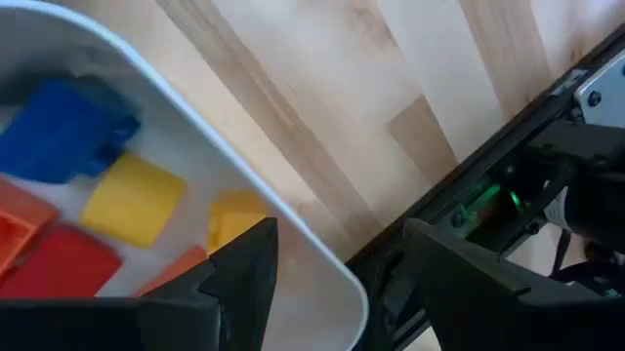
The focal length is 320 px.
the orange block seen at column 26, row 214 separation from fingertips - 13.0 centimetres
